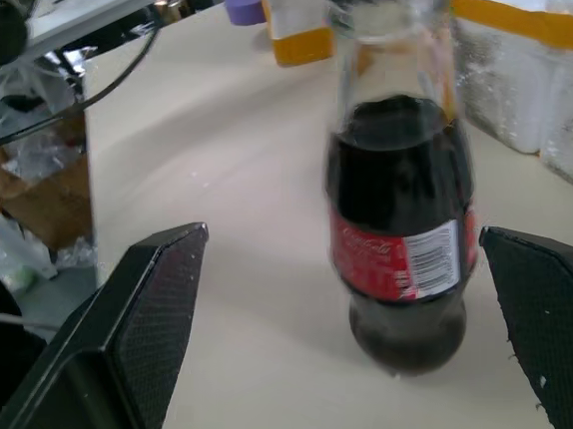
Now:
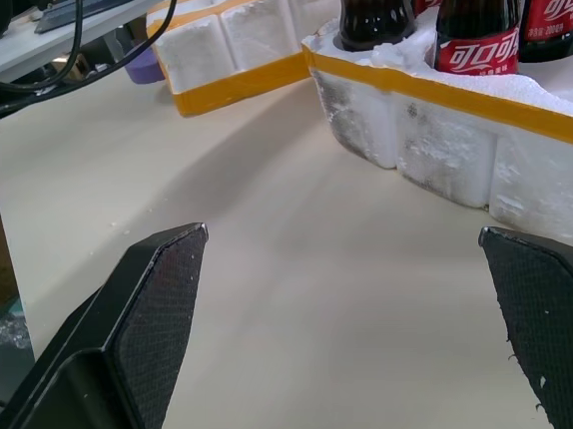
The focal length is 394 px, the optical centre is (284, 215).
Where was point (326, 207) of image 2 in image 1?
hidden
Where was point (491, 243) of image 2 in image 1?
on the gripper
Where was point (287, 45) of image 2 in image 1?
out of view
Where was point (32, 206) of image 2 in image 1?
[118, 145]
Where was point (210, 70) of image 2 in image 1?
[316, 14]
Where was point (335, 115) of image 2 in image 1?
[467, 78]
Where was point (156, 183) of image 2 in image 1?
[242, 136]
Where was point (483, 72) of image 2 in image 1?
out of view
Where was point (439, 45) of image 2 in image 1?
out of view
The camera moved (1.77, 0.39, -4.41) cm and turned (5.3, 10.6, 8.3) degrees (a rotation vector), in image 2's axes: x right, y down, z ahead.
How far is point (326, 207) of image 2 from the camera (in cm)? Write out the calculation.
Same point in image 1: hidden, so can't triangulate
Depth ≈ 32.8 cm
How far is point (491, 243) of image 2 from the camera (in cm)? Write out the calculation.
Same point in image 1: it moves with the camera, so can't triangulate
Depth ≈ 9.8 cm
